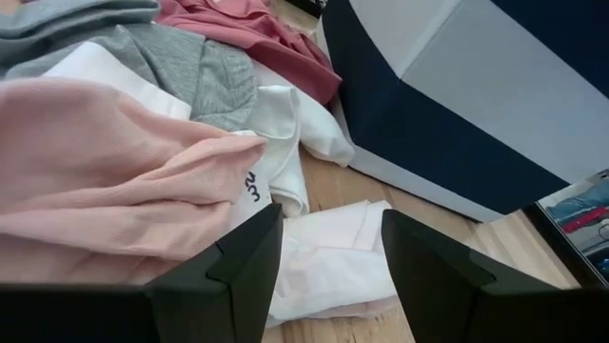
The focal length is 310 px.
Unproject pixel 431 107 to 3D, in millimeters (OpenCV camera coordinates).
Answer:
(93, -47, 221)

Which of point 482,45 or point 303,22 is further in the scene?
point 303,22

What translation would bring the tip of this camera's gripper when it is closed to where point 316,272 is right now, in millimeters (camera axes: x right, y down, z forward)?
(-4, 30, 40)

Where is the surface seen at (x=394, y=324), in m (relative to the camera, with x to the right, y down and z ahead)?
(0.058, 0.096, 0.193)

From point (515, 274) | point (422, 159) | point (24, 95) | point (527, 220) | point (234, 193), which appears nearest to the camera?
point (515, 274)

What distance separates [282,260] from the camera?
0.456 feet

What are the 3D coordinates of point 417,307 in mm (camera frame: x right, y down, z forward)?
(30, 35, 80)

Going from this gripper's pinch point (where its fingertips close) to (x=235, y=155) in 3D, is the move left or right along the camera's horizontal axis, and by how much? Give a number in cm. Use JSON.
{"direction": "left", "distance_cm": 3.9}

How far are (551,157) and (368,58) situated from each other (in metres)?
0.180

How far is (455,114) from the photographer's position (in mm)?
226

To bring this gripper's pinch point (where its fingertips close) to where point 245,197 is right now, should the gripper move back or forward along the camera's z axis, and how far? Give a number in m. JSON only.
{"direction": "forward", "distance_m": 0.041}

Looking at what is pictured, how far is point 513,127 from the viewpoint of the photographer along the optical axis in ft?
0.774

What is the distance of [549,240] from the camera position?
42.3 cm

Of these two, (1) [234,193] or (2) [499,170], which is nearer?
(1) [234,193]

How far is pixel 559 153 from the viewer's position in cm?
25.8

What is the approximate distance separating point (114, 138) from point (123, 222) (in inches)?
1.16

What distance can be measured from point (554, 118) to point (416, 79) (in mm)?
120

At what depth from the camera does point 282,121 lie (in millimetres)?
190

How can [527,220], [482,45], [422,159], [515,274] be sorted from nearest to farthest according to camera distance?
[515,274]
[482,45]
[422,159]
[527,220]

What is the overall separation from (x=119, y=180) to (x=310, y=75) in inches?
7.04

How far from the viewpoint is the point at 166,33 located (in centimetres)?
17.5

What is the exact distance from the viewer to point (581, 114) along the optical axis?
0.744 ft

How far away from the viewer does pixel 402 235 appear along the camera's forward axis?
0.287 ft

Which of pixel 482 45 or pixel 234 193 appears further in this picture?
pixel 482 45

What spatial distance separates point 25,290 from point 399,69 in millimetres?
211

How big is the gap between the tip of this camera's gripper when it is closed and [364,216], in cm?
10.9

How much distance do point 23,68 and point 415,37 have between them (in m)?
0.197
